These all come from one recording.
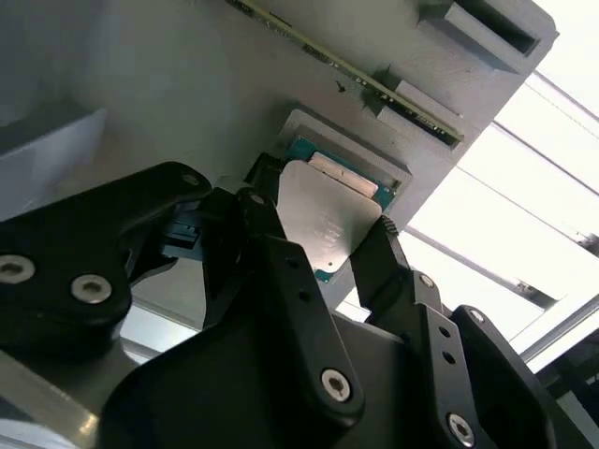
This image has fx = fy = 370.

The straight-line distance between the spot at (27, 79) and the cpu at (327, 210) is 13.2 cm.
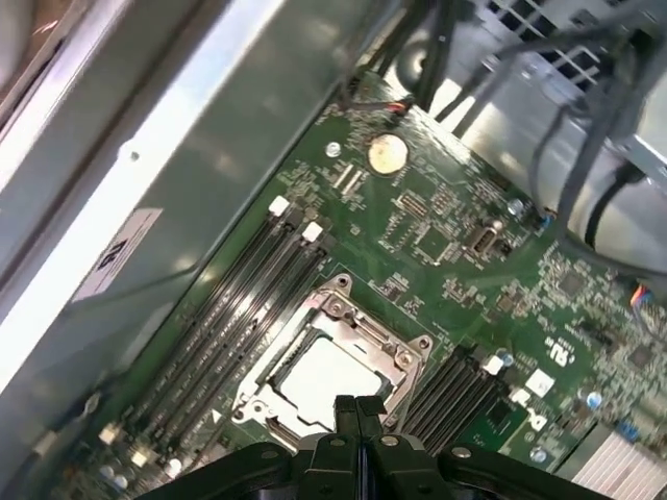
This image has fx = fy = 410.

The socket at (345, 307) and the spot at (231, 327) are 6.2 cm apart.
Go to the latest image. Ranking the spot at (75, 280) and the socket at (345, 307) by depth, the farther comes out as the socket at (345, 307).
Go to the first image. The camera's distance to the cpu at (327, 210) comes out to 14.6 cm.
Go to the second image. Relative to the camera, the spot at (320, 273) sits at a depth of 22.3 cm.
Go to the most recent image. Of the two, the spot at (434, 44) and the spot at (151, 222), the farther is the spot at (434, 44).
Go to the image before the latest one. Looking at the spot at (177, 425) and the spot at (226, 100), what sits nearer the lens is the spot at (177, 425).
